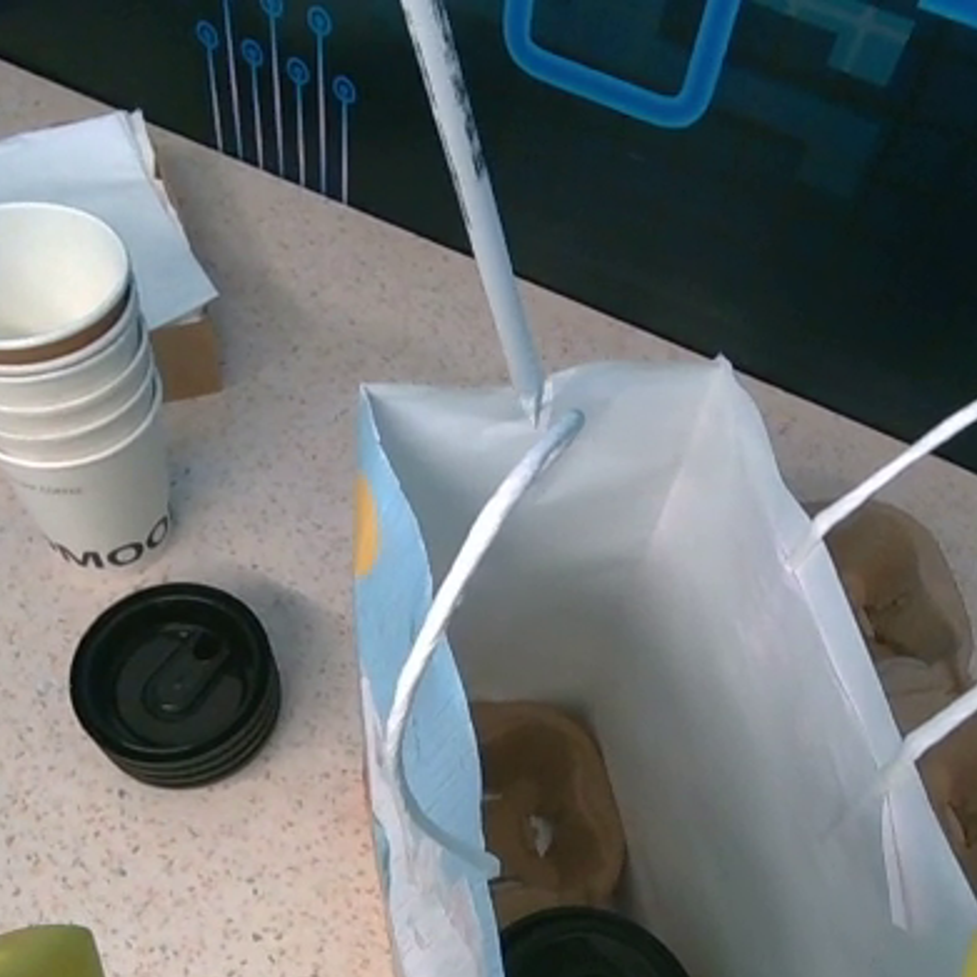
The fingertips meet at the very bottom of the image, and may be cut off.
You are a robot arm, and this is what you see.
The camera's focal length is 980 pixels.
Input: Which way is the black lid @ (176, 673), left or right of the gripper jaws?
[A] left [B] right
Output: [A]
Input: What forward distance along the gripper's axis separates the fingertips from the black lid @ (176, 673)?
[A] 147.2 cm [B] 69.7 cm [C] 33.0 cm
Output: [C]
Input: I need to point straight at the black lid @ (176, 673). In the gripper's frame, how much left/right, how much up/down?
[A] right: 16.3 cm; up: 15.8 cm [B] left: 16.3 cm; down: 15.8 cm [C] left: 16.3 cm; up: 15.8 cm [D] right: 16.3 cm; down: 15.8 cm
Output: [B]
